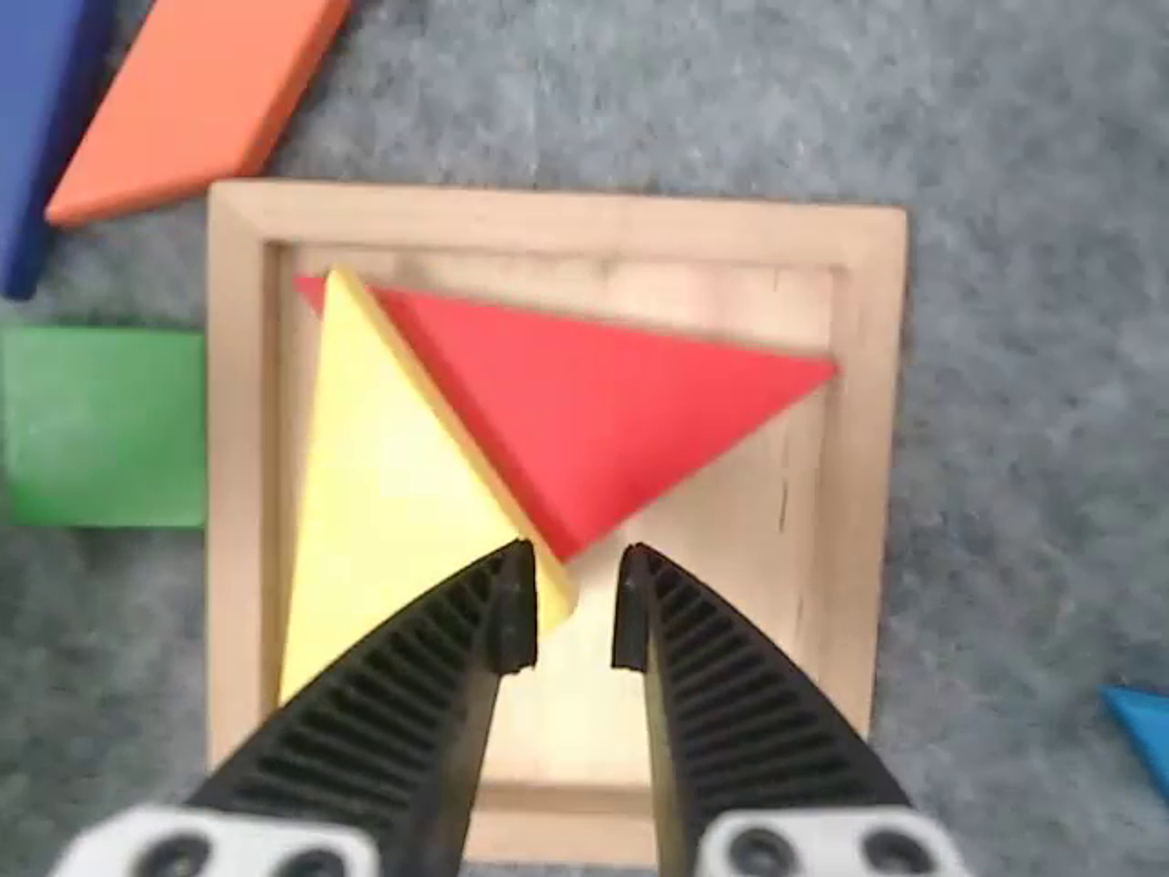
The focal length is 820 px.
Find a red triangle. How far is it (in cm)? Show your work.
Pixel: (594, 415)
Endpoints: (566, 559), (604, 324)
Span in pixels = √((604 − 566)² + (559 − 324)²) = 238 px
Real span ≈ 4.2 cm
Depth = focal length × real span / span in pixels = 820 × 4.2 / 238 = 14.5 cm
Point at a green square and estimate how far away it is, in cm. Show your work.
Pixel: (103, 402)
Endpoints: (103, 329), (103, 527)
Span in pixels = 527 − 329 = 198 px
Real span ≈ 3.5 cm
Depth = focal length × real span / span in pixels = 820 × 3.5 / 198 = 14.5 cm
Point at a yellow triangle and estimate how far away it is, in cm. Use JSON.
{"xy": [404, 503], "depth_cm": 14.2}
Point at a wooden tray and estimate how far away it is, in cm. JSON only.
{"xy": [780, 521], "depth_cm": 15.6}
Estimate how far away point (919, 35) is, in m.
0.148
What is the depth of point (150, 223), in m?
0.152
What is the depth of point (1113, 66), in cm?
14.8
